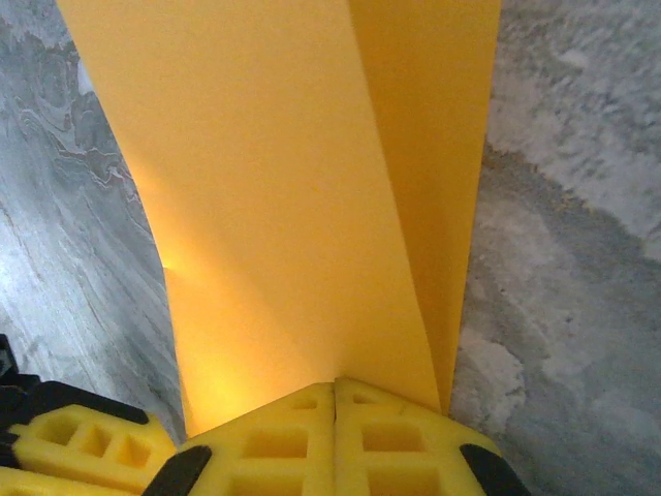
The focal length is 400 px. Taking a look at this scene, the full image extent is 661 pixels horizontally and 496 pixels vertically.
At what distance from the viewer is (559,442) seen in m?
0.064

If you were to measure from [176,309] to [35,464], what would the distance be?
60mm

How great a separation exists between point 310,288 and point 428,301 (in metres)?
0.029

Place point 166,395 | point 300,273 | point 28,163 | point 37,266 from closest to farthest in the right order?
point 300,273 → point 166,395 → point 28,163 → point 37,266

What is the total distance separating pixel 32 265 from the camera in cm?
26.3

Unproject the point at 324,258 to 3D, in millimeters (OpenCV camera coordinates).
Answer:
(-2, 2, 87)

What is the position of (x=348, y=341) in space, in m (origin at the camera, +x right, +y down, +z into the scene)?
(0.004, 0.020, 0.088)

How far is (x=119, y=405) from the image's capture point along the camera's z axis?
0.479 ft

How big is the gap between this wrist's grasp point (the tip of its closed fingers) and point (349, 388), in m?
0.011

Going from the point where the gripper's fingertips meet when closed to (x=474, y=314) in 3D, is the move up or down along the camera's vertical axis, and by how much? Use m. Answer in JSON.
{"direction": "up", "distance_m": 0.024}

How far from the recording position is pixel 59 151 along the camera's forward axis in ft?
0.612

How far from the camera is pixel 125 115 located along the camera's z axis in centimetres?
12.9

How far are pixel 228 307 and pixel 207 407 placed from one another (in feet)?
0.150

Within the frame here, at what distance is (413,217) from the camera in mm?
71

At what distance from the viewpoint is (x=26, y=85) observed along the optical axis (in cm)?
19.7

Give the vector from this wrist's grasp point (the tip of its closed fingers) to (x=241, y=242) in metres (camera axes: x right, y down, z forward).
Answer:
(-0.025, -0.037, 0.011)

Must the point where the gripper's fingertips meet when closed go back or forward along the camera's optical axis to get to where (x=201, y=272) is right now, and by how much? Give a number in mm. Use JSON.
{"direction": "forward", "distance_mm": 28}

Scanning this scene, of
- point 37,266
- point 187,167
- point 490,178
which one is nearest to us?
point 490,178

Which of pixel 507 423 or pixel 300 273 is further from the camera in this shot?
pixel 300 273

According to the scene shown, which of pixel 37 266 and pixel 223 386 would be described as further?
pixel 37 266

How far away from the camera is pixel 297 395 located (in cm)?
8.2

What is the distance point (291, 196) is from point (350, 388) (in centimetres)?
4.3

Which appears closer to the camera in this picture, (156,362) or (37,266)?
(156,362)

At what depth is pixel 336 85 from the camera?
0.074m

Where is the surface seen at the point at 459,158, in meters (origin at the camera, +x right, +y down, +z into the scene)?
(0.020, -0.014, 0.064)

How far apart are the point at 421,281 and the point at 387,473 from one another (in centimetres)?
3.2

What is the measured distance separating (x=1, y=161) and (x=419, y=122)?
0.988ft
